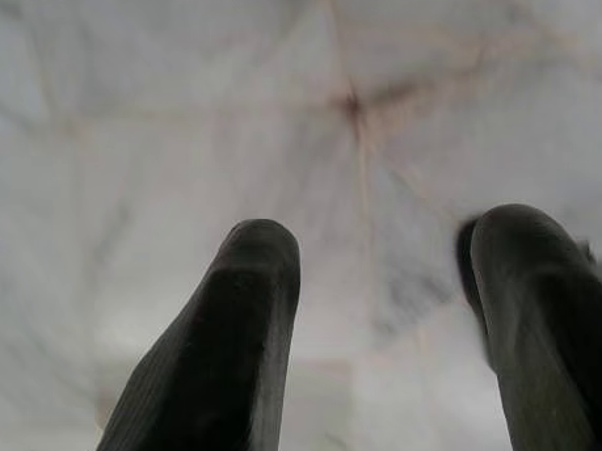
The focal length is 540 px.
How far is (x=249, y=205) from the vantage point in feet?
2.166

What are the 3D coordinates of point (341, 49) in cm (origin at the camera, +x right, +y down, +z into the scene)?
(4.8, -21.1, 62.6)

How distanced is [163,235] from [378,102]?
316 millimetres

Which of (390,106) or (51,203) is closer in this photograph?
(390,106)

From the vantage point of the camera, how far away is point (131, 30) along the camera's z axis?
674 millimetres

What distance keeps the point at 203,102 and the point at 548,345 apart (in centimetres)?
63.8

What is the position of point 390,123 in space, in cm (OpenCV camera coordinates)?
(10.6, -12.1, 62.1)

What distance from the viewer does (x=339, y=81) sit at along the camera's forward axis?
24.76 inches

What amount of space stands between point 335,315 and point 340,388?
0.306ft

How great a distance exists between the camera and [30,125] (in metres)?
0.716

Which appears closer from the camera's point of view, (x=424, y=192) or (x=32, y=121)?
(x=424, y=192)

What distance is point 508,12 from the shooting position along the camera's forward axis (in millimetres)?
588

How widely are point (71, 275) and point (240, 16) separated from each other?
0.399 metres

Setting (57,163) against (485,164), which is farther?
(57,163)

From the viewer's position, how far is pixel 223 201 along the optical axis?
66.6cm

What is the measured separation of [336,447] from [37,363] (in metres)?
0.417

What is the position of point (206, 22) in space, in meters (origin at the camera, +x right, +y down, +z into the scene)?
(-0.116, -0.249, 0.654)

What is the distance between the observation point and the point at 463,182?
609 millimetres

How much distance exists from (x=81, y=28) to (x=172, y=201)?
25.0cm

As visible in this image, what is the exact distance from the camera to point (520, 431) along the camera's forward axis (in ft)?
0.258

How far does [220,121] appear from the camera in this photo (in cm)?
65.9
